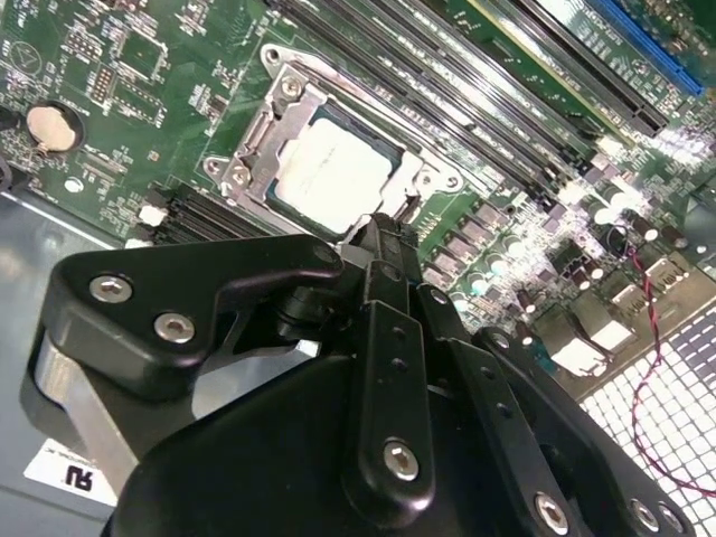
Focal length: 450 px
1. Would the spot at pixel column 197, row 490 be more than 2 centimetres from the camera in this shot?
yep
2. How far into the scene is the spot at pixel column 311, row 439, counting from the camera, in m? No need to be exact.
roughly 0.07 metres
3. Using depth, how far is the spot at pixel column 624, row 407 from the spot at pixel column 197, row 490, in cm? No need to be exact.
roughly 21 centimetres
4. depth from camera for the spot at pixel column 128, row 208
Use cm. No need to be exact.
roughly 22 centimetres
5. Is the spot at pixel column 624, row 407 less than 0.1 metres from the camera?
nope
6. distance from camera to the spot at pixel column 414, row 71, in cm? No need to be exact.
roughly 18 centimetres
